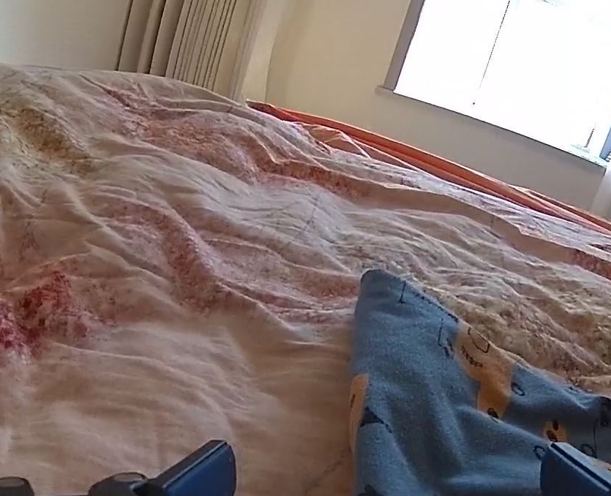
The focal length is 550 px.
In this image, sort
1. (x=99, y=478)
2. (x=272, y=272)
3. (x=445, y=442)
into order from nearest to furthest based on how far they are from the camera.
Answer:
(x=99, y=478) < (x=445, y=442) < (x=272, y=272)

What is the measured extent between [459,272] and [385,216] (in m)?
0.115

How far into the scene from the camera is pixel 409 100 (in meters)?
2.625

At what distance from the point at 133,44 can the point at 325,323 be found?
8.712 feet

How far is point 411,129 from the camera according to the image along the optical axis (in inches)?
104.81

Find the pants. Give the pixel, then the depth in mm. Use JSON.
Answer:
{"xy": [427, 433], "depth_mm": 202}

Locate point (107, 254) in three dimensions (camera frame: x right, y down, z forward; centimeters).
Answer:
(-11.6, 0.1, 30.4)

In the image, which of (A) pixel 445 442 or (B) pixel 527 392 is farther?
(B) pixel 527 392

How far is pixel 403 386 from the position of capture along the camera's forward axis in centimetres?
21.3

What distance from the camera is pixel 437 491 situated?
18.5 cm

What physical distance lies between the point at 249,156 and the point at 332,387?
0.355 m

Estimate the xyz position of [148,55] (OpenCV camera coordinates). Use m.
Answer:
(-0.813, -0.981, 2.557)

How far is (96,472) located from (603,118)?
366.6 centimetres

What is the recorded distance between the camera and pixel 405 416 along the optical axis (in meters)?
0.199

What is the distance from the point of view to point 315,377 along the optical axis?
0.261 metres

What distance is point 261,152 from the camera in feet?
1.896

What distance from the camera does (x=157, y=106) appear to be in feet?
1.933

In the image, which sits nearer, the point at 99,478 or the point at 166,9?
the point at 99,478
